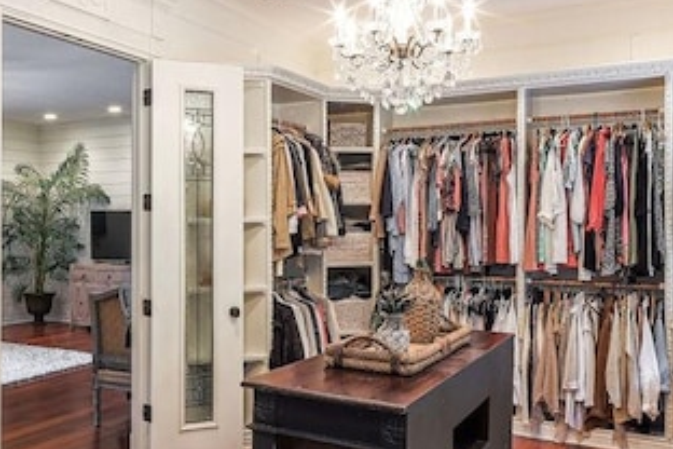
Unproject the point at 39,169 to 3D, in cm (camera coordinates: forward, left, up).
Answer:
(988, 428, 80)

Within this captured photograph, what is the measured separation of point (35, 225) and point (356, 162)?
5526 millimetres

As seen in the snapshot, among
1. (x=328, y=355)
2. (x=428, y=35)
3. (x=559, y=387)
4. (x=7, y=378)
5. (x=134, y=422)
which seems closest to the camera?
(x=328, y=355)

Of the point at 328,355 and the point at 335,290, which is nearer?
the point at 328,355

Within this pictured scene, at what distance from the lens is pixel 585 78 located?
187 inches

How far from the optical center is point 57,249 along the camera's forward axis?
30.5 ft

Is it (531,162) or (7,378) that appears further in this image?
(7,378)

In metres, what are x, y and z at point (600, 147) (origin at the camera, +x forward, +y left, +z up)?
(4.53, -1.53, 0.43)

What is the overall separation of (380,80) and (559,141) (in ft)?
6.75

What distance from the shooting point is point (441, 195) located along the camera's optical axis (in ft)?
15.8

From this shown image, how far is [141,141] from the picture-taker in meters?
3.97

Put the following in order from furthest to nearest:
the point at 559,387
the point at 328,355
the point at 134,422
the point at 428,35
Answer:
the point at 559,387 → the point at 134,422 → the point at 428,35 → the point at 328,355

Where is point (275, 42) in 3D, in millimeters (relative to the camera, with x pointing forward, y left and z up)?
(5281, 468, 1302)

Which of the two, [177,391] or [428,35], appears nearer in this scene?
[428,35]

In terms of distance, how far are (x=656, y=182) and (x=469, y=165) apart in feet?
3.48

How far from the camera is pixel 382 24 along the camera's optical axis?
287 centimetres

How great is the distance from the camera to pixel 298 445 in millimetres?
2035

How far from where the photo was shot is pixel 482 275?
5.09m

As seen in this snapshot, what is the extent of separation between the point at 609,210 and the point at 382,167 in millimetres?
1448

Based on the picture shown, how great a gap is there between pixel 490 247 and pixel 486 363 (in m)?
2.15

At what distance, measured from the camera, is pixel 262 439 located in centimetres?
202

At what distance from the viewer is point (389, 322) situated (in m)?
2.28

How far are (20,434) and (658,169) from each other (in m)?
4.29
